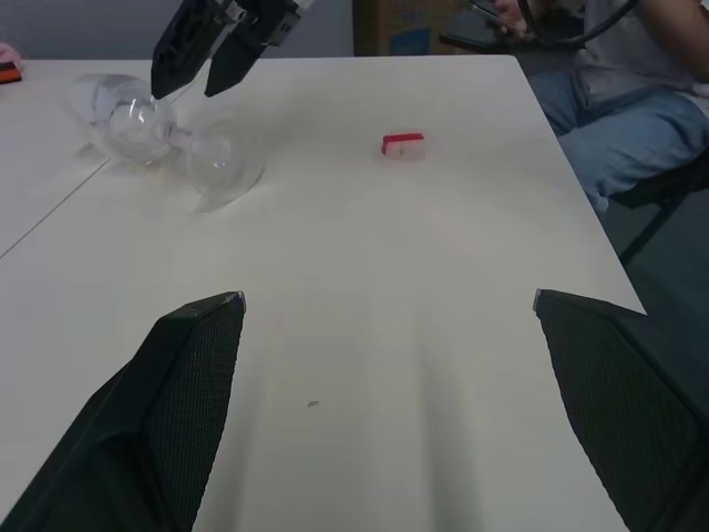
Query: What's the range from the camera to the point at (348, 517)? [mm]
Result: 157 millimetres
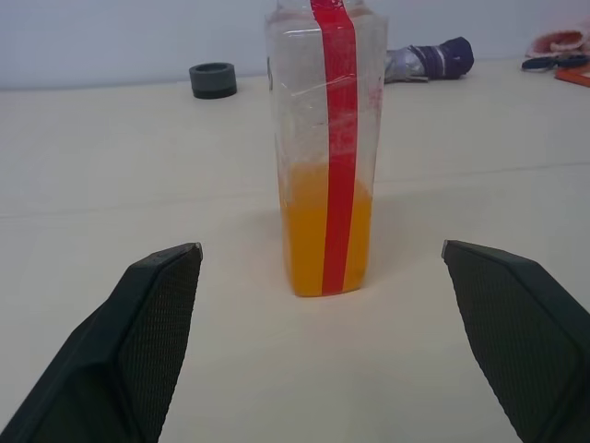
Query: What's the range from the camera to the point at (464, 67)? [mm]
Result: 526 millimetres
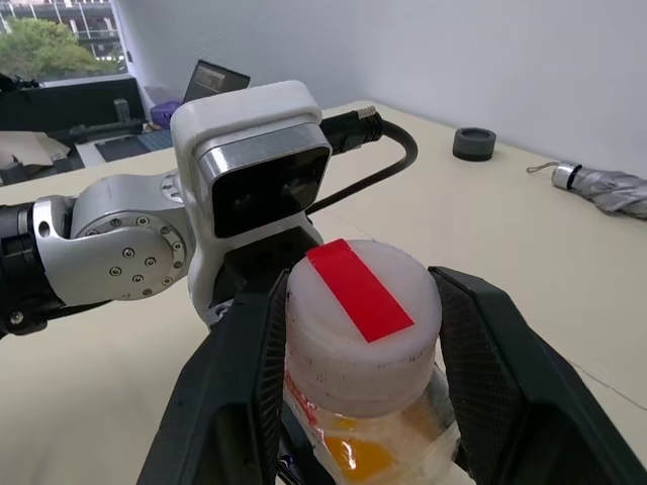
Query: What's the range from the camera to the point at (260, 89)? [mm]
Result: 134 millimetres
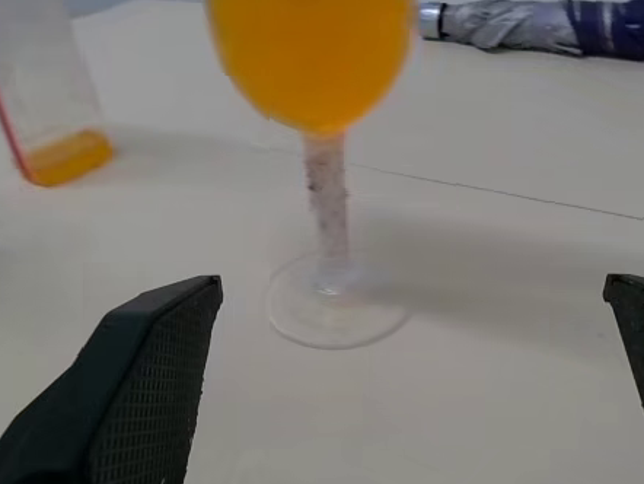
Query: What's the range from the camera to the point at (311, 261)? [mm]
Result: 285 millimetres
